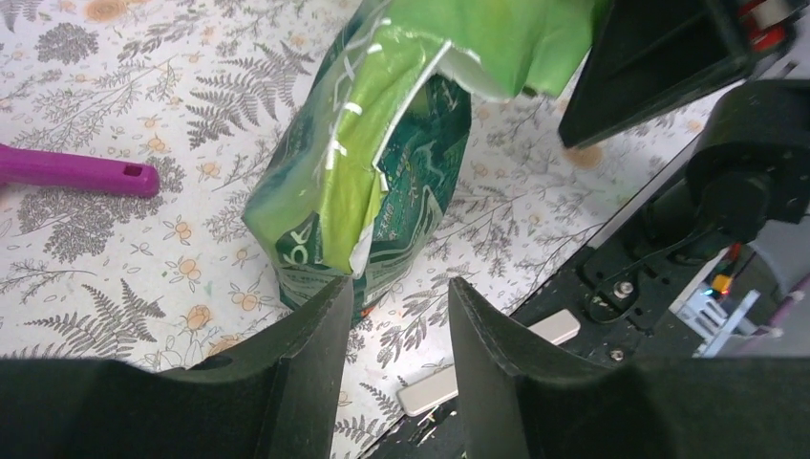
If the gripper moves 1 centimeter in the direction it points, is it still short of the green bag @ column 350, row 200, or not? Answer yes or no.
Yes.

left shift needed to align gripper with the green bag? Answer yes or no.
Yes.

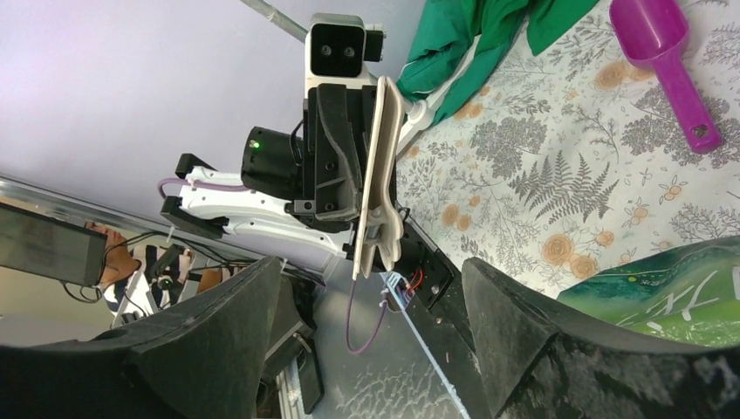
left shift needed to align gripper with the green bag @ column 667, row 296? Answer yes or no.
No.

